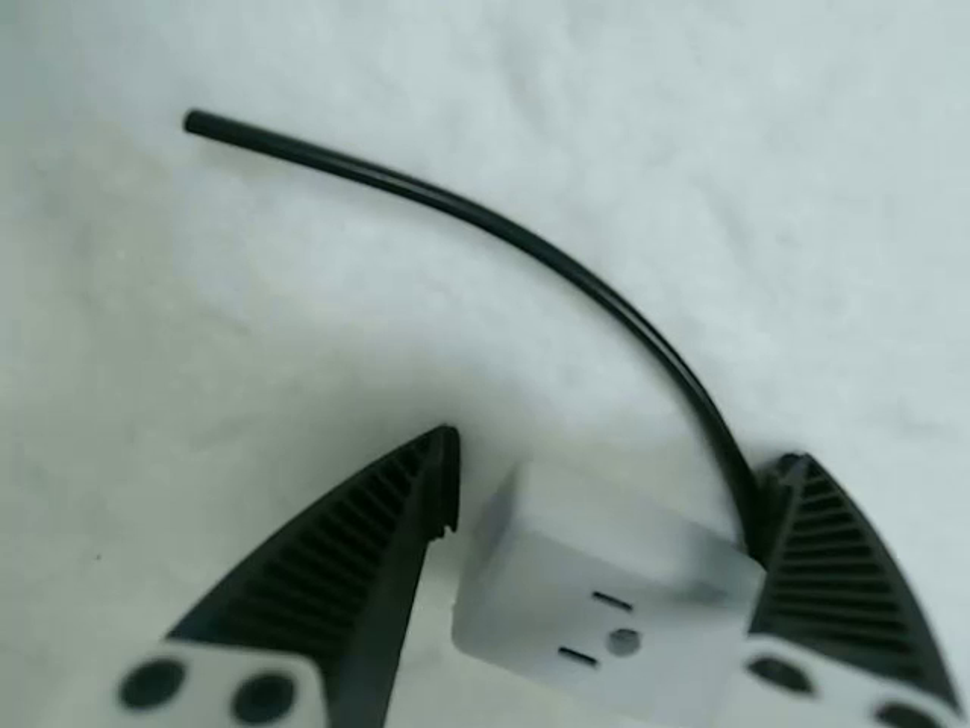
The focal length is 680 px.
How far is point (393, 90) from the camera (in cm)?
10.2
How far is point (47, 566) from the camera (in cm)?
13.9
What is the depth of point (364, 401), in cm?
12.1
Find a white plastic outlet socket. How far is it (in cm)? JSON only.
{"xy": [597, 595], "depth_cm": 10.8}
